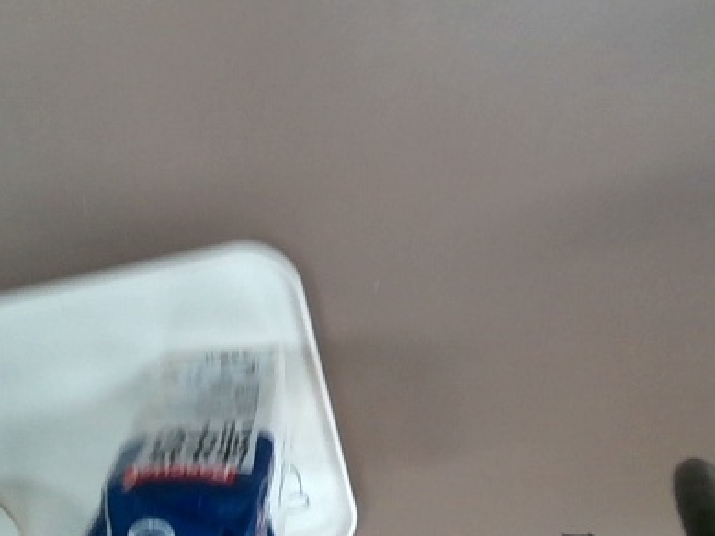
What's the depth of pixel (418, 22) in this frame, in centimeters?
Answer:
40.1cm
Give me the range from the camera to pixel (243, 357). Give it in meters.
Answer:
0.430m
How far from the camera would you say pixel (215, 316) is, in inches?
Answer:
16.9in
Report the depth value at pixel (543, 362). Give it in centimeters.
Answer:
45.9cm
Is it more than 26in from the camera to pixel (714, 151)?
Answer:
No
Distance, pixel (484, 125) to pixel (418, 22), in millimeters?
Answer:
69mm
